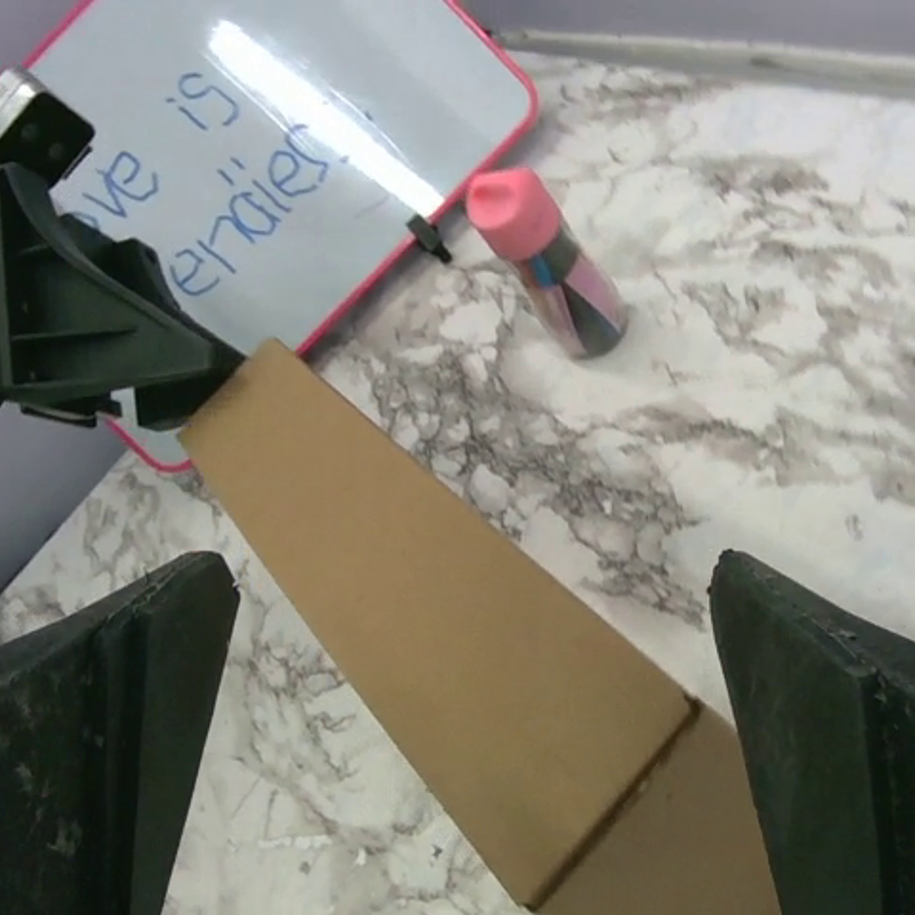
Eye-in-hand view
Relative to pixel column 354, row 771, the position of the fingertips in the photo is higher.
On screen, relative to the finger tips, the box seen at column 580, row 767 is lower.
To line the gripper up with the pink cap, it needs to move 0.013 meters right.
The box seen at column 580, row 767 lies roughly 0.071 meters from the fingertips.
